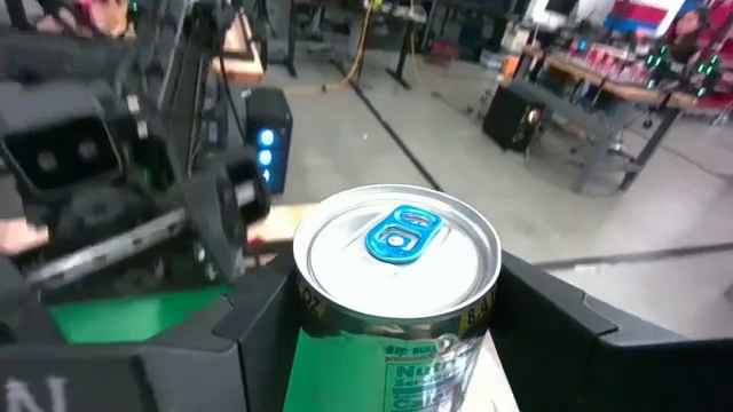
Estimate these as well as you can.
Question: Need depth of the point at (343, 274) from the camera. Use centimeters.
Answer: 8.6 cm.

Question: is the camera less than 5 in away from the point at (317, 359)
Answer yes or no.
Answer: Yes.

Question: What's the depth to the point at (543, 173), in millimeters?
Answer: 3035 mm.

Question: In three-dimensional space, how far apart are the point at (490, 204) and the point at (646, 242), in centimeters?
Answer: 105.5 cm.

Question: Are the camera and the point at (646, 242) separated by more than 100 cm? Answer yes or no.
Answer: Yes.

